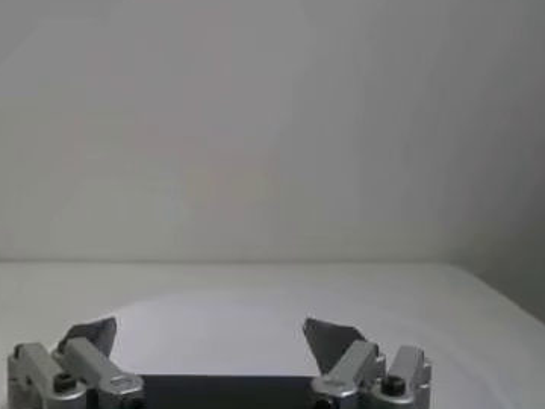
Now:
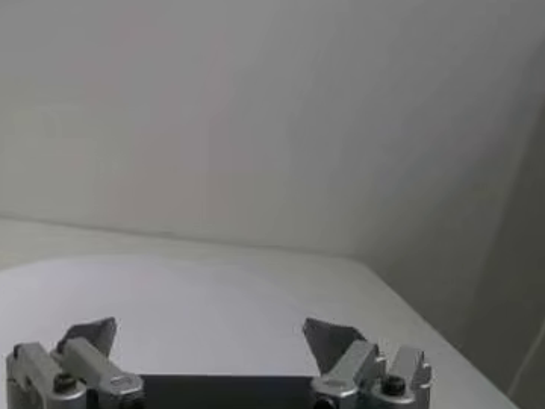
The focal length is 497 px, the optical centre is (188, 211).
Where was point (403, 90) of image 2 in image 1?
[480, 77]
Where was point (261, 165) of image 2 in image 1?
[334, 179]
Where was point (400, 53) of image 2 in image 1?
[471, 40]
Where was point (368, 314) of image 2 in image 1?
[478, 326]
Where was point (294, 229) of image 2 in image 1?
[379, 240]
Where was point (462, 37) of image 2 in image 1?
[540, 10]
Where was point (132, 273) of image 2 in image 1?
[217, 309]
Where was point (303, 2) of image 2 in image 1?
[357, 5]
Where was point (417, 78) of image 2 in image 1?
[493, 62]
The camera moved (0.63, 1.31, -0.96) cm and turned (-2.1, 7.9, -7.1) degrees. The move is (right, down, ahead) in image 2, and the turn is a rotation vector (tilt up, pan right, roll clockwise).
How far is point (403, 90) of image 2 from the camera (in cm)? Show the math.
In image 1: (480, 77)
Lens distortion: small
With the camera's turn undone = (480, 77) rotated by (2.1, -7.9, 7.1) degrees = (411, 98)
Disparity in x = 411 - 403 = 8 px, too small to triangulate
Depth by eye ≈ 63.6 cm
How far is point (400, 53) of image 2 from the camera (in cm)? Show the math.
In image 1: (471, 40)
Lens distortion: small
With the camera's turn undone = (471, 40) rotated by (2.1, -7.9, 7.1) degrees = (408, 62)
Disparity in y = 62 - 53 = 9 px, too small to triangulate
Depth by eye ≈ 62.5 cm
